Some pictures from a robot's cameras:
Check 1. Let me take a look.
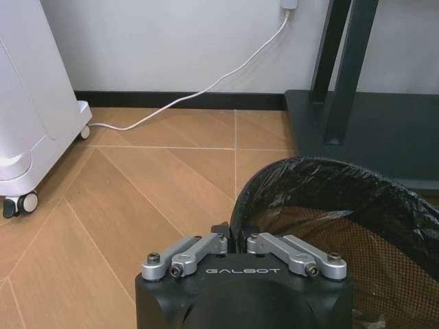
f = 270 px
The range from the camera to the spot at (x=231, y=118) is 903mm.
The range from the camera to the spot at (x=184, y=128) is 857mm.
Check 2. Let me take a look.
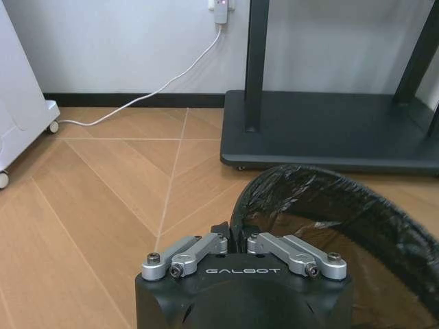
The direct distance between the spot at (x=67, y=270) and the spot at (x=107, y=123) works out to 610mm.
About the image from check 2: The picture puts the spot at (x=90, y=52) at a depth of 979mm.
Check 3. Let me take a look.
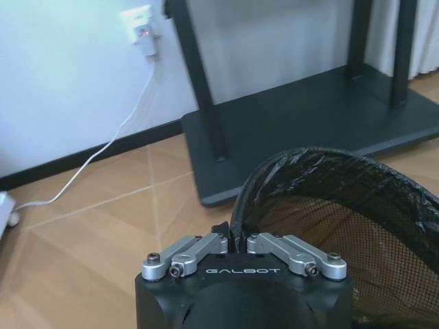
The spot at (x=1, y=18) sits 692mm from the camera.
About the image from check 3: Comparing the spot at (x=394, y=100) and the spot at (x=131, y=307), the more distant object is the spot at (x=394, y=100).
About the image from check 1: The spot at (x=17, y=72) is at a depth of 510mm.
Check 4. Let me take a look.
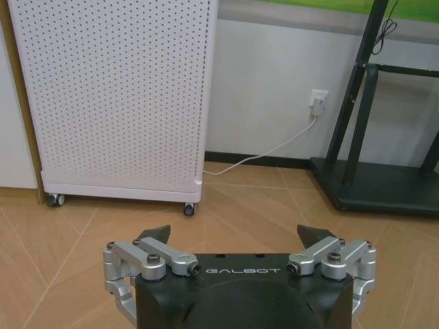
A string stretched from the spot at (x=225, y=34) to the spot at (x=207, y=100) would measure 539mm.
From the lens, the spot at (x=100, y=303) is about 670mm away.
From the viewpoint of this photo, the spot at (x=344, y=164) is 1421mm away.
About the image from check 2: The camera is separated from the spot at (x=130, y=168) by 798mm.
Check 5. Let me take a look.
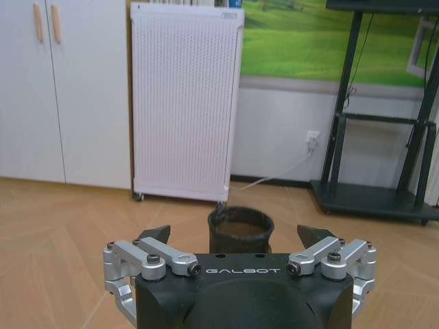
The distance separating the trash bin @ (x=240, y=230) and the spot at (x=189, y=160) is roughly 594mm.
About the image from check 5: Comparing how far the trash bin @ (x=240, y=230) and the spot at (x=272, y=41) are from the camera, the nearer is the trash bin @ (x=240, y=230).
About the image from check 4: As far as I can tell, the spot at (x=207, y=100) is 845mm from the camera.
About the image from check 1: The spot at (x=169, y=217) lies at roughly 582mm from the camera.
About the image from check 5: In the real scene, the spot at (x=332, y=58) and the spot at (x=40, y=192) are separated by 2020mm, point to point.
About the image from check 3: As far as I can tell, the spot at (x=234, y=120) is 879mm from the camera.
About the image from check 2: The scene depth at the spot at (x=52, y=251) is 578mm.
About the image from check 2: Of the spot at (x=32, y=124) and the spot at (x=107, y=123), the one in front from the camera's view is the spot at (x=32, y=124).
